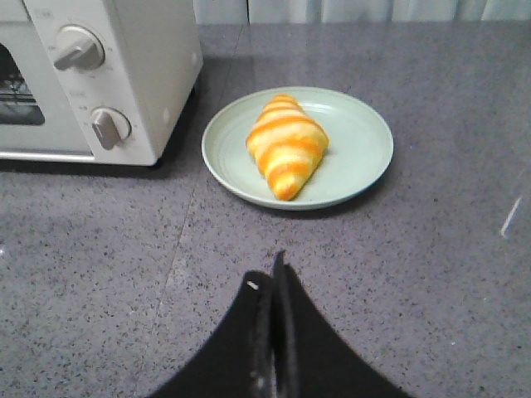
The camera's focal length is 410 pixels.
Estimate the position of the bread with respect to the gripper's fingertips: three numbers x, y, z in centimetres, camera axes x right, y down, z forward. 2.0, -7.7, 27.6
